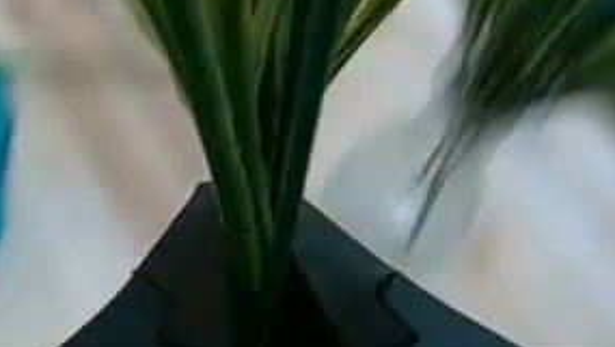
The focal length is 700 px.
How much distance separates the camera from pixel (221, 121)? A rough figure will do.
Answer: 8 cm
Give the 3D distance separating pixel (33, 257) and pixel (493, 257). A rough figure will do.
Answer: 28 cm
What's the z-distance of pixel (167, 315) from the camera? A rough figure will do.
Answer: 6 cm
